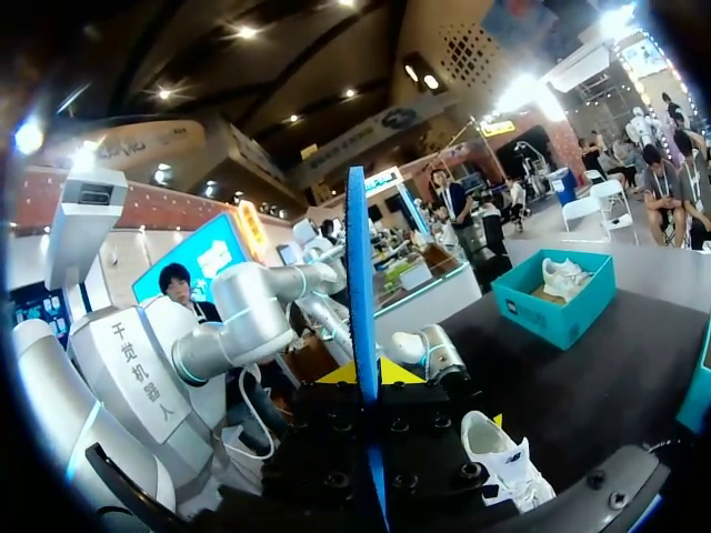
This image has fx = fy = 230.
1. what depth is the surface at <247, 111> at
(Unit: m)
The surface at <247, 111> has a depth from the camera of 4.01m.
2. How far away does the surface at <418, 180> sit from the point where this was shot (m)?
The z-distance from the camera to the surface at <418, 180> is 6.45m.
3. Is it the case that the surface at <394, 98> is closer to the camera than the surface at <272, 399>? Return a boolean.
False
4. Tell me how far into the scene the surface at <494, 158> sits, measured from the camera. (Unit: m)
The surface at <494, 158> sits 5.28m from the camera.
